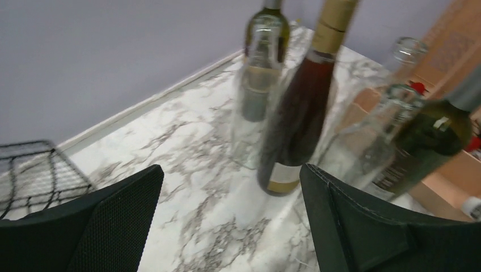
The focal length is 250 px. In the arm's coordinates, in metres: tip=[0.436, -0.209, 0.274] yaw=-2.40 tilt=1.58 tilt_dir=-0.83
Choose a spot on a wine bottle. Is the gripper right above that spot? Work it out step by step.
Wine bottle: at (269, 17)
Going straight down, the gripper lands at: (227, 270)
Error right in the image ≈ 0.037 m
Error up in the image ≈ 0.184 m
Image right, in the arm's axes = (cos(yaw), sin(yaw)) = (cos(-2.40), sin(-2.40)) = (-0.737, -0.675)
Image up, in the arm's axes = (-sin(yaw), cos(yaw)) = (0.675, -0.737)
Move = error right × image right + error up × image up = 0.037 × (-0.737, -0.675) + 0.184 × (0.675, -0.737) = (0.097, -0.161) m
Goal = tip + move = (0.436, -0.209) + (0.097, -0.161) = (0.533, -0.370) m
Length of the move = √(0.097² + (-0.161)²) = 0.188 m
Lined up (within 0.02 m)? 0.188 ≥ 0.02, so no
